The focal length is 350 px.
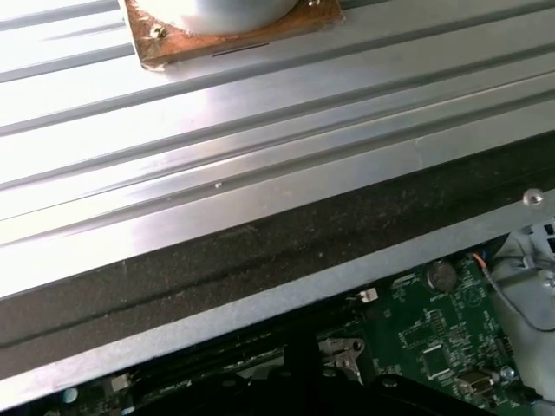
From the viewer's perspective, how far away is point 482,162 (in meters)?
0.073

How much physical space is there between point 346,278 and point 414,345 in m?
0.179

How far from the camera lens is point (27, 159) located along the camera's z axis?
233 millimetres

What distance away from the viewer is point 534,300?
24.3 centimetres

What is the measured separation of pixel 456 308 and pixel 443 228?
0.597 ft

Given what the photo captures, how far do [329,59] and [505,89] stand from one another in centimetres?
14.9

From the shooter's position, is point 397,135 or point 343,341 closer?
point 343,341

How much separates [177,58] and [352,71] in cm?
13.4

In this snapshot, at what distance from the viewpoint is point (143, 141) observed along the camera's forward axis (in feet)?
0.800

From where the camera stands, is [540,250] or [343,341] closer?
[343,341]

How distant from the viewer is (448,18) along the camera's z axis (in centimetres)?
28.8

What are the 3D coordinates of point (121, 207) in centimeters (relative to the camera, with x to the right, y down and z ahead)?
(-10.6, -0.4, 23.5)

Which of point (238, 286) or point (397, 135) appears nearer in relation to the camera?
point (238, 286)

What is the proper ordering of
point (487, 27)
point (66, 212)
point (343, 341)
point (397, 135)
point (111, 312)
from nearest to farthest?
point (111, 312), point (343, 341), point (66, 212), point (397, 135), point (487, 27)

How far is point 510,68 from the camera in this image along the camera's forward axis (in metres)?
0.286

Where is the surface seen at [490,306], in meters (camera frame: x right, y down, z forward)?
(0.141, 0.062, 0.225)

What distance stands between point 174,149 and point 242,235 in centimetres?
19.9

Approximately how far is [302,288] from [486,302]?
0.696 feet

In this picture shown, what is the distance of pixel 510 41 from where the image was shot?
0.291m

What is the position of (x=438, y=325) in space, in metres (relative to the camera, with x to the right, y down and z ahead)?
(0.104, 0.072, 0.218)

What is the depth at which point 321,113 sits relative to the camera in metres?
0.262

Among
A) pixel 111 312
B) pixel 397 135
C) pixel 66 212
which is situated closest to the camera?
pixel 111 312

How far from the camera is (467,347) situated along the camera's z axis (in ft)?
0.715
